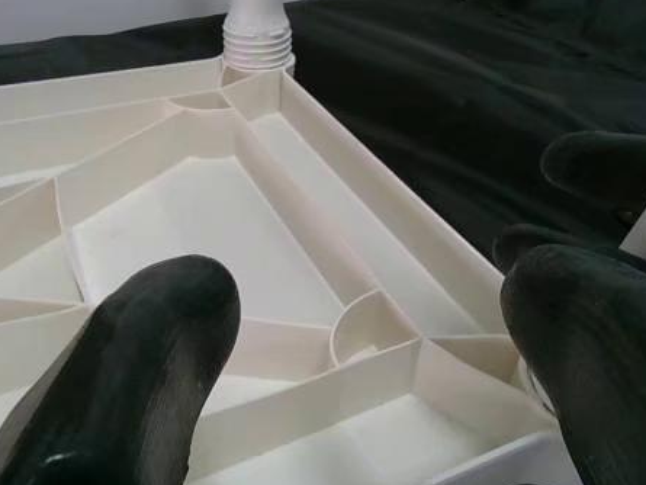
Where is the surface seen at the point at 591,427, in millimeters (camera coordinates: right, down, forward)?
(35, 24, 77)

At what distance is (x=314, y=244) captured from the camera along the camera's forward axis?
0.31 meters

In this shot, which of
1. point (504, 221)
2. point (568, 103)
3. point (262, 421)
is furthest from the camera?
point (568, 103)

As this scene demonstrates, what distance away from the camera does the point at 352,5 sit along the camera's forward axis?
61.1 cm

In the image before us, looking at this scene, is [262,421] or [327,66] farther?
[327,66]

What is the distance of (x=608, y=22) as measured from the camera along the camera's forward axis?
633mm

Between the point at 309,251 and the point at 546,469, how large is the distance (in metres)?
0.15

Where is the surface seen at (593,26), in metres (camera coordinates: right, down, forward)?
(0.287, -0.229, 0.637)

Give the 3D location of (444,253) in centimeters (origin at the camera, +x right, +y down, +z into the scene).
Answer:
(5.9, 0.6, 29.0)

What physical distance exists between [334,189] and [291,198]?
0.05 m

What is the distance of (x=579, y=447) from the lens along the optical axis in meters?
0.08

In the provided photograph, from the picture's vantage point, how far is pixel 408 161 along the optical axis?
40.8 cm

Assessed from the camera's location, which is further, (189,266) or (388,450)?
(388,450)

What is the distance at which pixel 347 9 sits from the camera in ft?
1.96

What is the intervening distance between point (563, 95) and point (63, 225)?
1.272 feet

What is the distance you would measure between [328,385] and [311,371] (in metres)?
0.02

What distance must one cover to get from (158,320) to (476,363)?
17.5cm

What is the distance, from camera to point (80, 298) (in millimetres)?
279

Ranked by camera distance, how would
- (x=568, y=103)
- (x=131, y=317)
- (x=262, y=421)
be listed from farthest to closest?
(x=568, y=103) → (x=262, y=421) → (x=131, y=317)

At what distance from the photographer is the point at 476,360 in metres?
0.23

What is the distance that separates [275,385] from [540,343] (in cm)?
15.9

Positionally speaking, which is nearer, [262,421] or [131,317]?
[131,317]

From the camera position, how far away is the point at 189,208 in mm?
351
